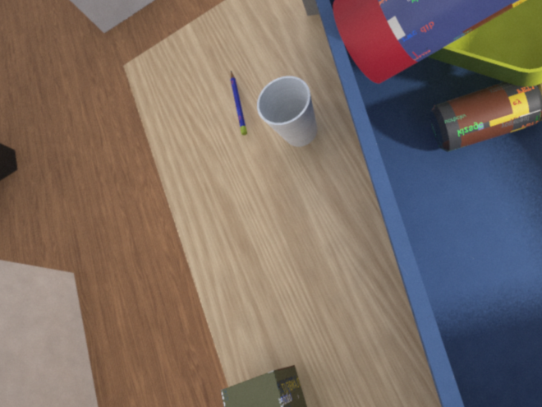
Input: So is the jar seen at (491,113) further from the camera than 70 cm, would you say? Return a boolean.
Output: False
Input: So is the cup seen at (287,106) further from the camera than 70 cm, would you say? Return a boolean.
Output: False
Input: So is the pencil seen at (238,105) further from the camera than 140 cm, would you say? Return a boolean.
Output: False
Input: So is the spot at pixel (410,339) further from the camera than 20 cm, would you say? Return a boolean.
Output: True
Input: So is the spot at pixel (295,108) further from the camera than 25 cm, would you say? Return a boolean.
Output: True
